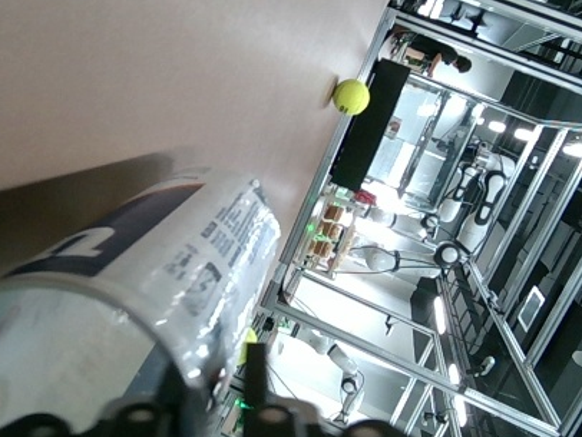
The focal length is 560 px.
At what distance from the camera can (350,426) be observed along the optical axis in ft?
0.389

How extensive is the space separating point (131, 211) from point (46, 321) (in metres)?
0.047

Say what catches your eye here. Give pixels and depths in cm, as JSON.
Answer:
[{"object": "can", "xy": [102, 293], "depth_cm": 13.2}]

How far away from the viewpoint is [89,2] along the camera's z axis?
170 millimetres

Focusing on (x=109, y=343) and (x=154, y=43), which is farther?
(x=154, y=43)

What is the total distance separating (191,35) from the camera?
261 mm

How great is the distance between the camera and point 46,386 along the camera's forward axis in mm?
178

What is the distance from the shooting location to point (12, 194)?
174 millimetres

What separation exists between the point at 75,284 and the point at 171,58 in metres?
0.148

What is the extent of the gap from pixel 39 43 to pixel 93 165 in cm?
7.4

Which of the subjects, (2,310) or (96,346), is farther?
(96,346)

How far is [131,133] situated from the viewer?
9.60 inches

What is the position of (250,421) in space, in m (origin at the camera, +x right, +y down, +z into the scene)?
(-0.009, 0.042, 0.116)

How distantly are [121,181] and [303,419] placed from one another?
0.552ft

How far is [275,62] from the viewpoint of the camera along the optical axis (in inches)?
18.41

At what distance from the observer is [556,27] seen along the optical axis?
3.925ft

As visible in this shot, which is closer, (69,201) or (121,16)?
(121,16)

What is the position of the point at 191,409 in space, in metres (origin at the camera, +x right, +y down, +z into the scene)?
(-0.024, 0.045, 0.132)
